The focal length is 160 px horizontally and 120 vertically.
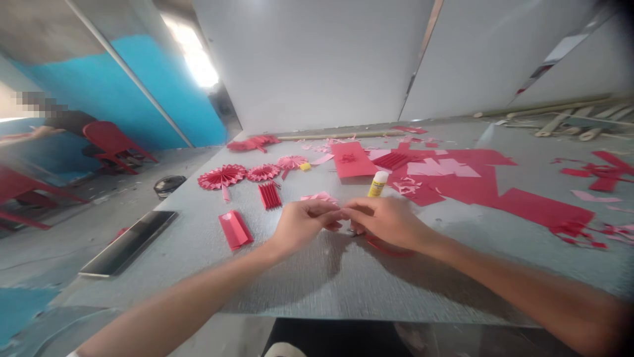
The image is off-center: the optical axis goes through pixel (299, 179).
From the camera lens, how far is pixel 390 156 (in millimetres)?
502

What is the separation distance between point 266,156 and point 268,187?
0.796 feet

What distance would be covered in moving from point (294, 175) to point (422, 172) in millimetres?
353

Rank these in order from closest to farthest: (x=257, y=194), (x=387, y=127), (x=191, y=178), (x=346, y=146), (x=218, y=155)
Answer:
(x=257, y=194), (x=191, y=178), (x=346, y=146), (x=218, y=155), (x=387, y=127)

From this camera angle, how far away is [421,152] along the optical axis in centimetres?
52.0

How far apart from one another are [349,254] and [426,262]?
111 millimetres

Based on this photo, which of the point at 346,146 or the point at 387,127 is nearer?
the point at 346,146

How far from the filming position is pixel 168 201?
44.9cm

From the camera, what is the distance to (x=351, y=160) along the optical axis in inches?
19.49

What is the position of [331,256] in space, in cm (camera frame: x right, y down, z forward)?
(5.3, 16.9, 25.9)

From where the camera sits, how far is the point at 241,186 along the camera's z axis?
0.463 m

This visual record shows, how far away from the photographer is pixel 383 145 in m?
0.600

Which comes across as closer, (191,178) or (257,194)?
(257,194)

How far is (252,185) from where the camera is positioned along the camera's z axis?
0.461 m

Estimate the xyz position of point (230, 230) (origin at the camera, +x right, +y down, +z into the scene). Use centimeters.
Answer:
(-13.6, 13.8, 31.2)

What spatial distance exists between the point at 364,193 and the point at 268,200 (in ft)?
0.763

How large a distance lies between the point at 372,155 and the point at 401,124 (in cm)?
44.2

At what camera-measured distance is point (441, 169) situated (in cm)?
42.8

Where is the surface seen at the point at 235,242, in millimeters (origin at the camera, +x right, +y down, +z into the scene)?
(-119, 158, 293)

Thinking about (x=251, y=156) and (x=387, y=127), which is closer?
(x=251, y=156)

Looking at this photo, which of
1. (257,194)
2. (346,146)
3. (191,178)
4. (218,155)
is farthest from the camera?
(218,155)

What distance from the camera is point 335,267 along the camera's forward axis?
24.5 centimetres

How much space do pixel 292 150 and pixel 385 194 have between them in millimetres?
397
